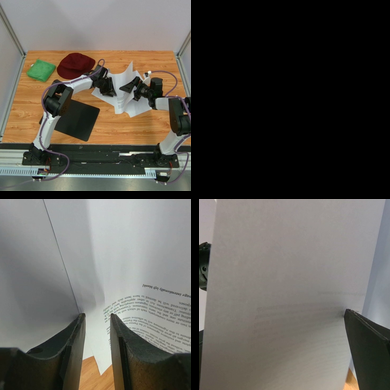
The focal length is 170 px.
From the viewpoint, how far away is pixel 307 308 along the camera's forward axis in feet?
0.398

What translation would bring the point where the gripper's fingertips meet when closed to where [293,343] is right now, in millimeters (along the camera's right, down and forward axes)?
(-3, 19, -28)

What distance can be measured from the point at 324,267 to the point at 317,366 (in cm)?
8.9

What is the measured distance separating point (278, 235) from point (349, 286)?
83mm

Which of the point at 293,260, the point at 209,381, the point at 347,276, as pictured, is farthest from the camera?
the point at 347,276

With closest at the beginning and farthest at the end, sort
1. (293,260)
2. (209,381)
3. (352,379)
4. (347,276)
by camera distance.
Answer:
1. (209,381)
2. (293,260)
3. (347,276)
4. (352,379)

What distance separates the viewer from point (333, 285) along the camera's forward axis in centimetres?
13.2

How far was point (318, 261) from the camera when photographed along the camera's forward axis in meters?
0.115

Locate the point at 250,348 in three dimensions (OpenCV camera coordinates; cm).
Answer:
(-2.5, 3.1, 9.9)

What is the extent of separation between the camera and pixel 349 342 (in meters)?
0.133

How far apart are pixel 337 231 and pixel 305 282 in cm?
4.3

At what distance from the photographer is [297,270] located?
106 mm

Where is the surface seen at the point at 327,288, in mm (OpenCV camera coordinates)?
(25, -5, 129)

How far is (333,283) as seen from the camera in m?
0.132

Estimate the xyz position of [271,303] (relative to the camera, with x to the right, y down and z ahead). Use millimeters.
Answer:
(-13, 5, 100)

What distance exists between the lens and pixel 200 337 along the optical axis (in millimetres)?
87

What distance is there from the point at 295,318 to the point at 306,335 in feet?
0.067

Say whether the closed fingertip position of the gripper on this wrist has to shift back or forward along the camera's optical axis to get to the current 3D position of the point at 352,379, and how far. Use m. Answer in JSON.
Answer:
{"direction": "forward", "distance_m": 0.061}

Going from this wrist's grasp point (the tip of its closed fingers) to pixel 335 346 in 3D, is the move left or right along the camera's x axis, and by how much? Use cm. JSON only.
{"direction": "right", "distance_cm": 3.7}

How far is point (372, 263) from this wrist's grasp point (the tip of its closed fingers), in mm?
94

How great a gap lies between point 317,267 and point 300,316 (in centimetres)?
3.5

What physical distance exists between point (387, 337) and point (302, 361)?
7.2 cm

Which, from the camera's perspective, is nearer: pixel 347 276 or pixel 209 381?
pixel 209 381

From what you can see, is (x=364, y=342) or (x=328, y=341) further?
(x=328, y=341)

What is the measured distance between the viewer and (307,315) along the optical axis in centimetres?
12.3

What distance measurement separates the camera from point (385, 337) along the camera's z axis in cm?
8.4
